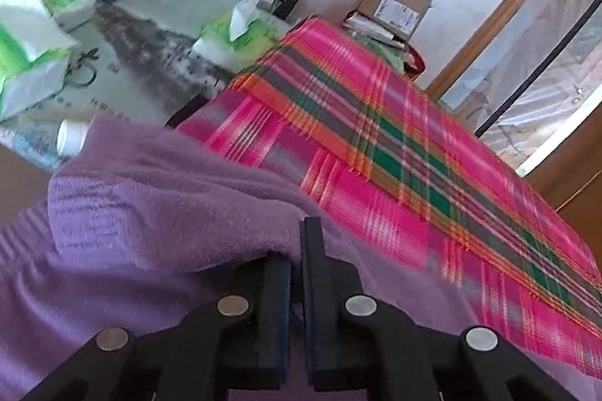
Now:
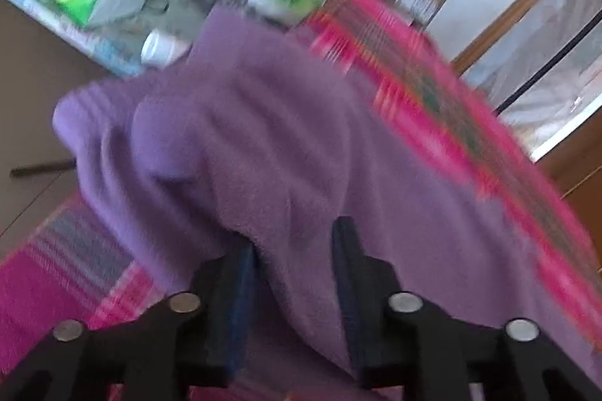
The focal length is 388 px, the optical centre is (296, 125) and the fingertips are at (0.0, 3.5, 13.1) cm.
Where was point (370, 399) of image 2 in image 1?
out of view
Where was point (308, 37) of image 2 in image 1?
[214, 120]
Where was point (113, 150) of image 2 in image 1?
out of view
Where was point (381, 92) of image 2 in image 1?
[311, 173]
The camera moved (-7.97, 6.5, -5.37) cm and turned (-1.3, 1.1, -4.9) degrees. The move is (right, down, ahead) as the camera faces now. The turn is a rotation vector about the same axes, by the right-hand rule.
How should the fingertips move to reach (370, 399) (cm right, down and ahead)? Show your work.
Match in image 1: out of view, so can't triangulate
Depth by eye ≈ 13.9 cm
Right of the camera ≈ 3.3 cm
Down from the camera ≈ 12.2 cm
From the fingertips = (right, down, depth) − fingertips = (3.3, 12.2, 13.9) − (0.0, 3.5, 13.1) = (3.3, 8.7, 0.8) cm
Is that point where the fingertips would close? no
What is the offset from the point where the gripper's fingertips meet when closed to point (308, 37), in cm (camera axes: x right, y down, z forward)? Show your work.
Match in image 1: (214, 120)
Lens distortion: small
Corrected for the turn = (214, 120) rotated by (1.3, -1.1, 4.9) degrees = (207, 104)
Shift in x = 207 − 308 = -101 px
Pixels from centre = 207 − 296 = -89 px
Depth = (focal length × move right − pixels from centre × move ahead) / shift = (388 × (-7.97) − (-89) × (-5.37)) / (-101) = (-3092.36 − 477.93) / (-101) = -3570.29 / (-101) = 35.3 cm
Right of the camera ≈ 1.1 cm
Down from the camera ≈ -8.2 cm
From the fingertips = (right, down, depth) − fingertips = (1.1, -8.2, 35.3) − (0.0, 3.5, 13.1) = (1.1, -11.7, 22.2) cm
Is that point where the fingertips would close? no
